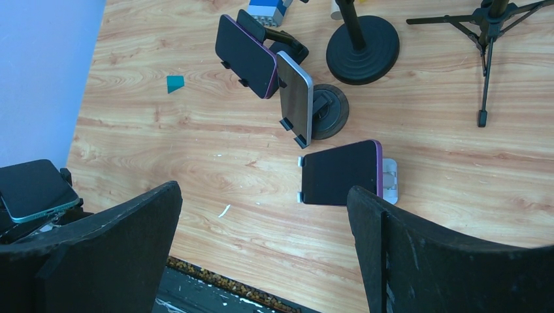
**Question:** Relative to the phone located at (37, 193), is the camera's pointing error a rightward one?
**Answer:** yes

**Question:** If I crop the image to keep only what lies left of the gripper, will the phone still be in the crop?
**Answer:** yes

